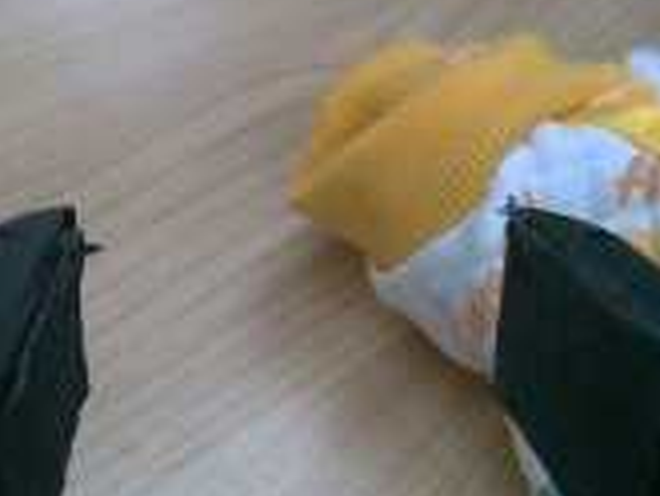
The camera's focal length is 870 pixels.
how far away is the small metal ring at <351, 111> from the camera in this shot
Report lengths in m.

I can't spot any small metal ring.

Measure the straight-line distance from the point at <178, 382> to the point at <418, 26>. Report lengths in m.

~0.145 m.

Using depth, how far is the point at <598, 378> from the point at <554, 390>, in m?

~0.008 m.

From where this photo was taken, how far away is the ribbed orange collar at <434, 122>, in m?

~0.168 m.

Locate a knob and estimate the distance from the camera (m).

The camera can't see the knob from here.

